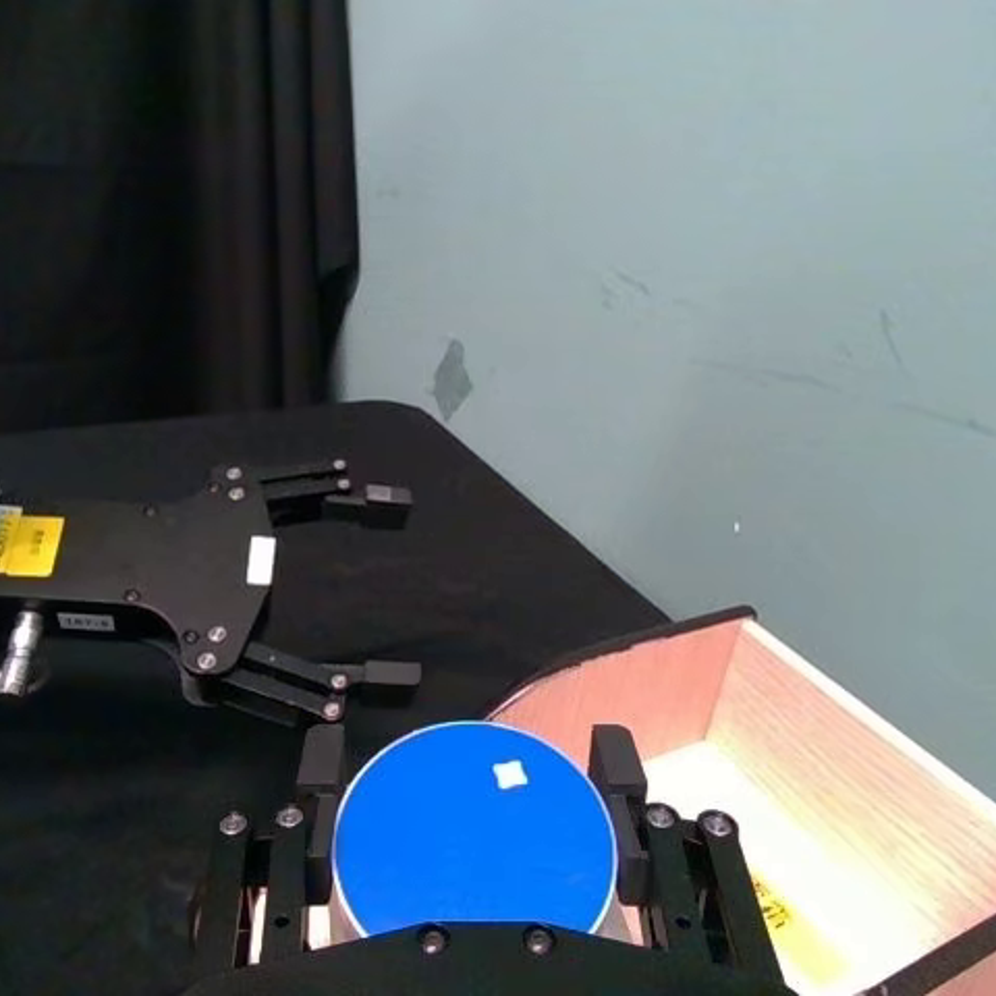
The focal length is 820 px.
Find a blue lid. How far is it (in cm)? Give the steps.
Position in the image: (469, 820)
Edges: (336, 830), (610, 825)
Span in pixels = √((610 − 336)² + (830 − 825)²) = 274 px
Physical span ≈ 4.5 cm
Distance = focal length × physical span ÷ span in pixels = 820 × 4.5 ÷ 274 = 13.5 cm
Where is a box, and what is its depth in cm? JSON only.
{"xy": [899, 882], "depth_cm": 23.0}
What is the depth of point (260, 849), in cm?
13.6
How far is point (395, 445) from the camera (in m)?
0.709
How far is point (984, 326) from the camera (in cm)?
32.4
